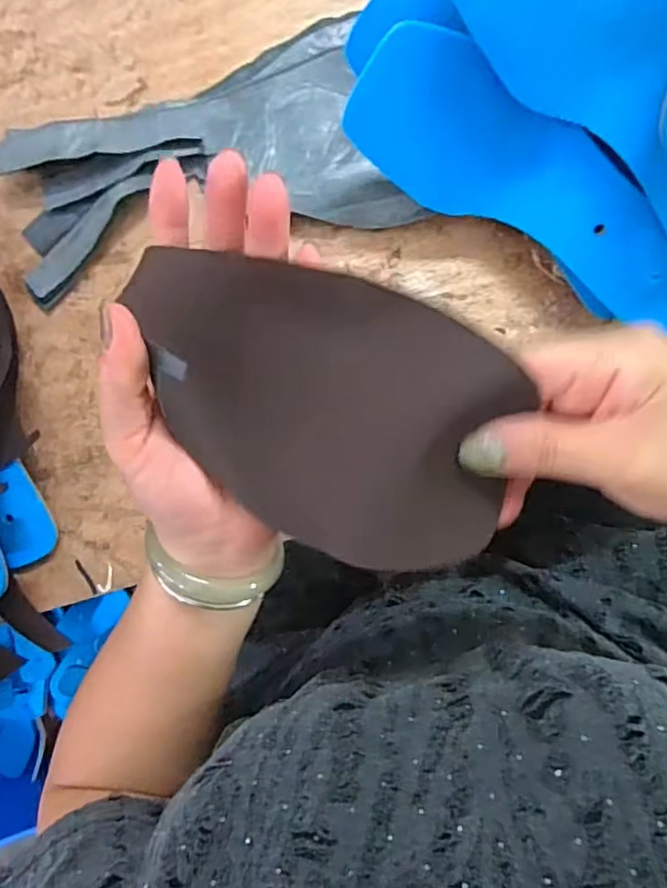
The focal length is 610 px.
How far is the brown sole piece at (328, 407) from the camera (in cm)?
25.2
